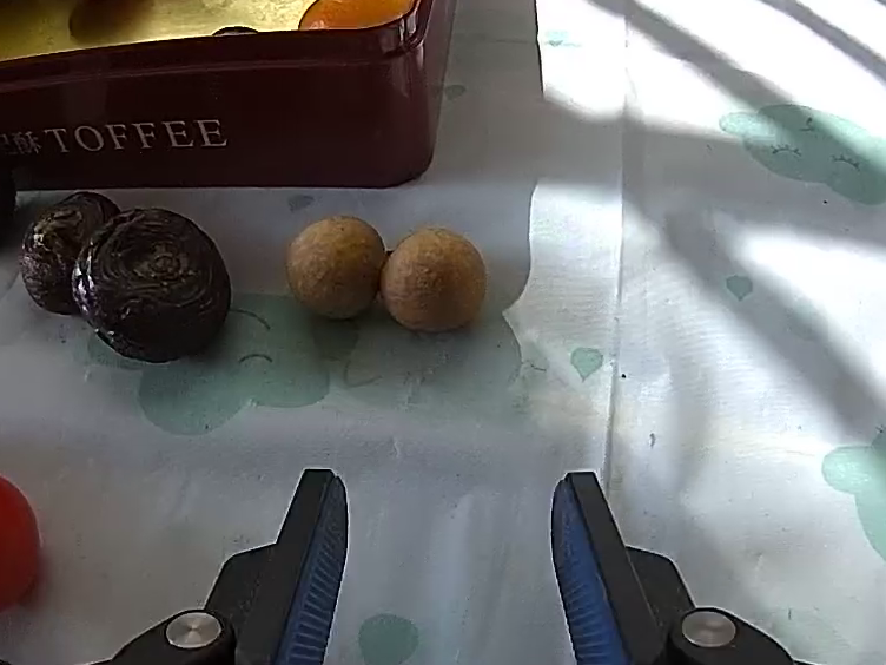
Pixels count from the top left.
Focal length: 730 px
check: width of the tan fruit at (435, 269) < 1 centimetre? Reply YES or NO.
NO
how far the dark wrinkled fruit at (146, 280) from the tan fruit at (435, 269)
Just about 6.6 centimetres.
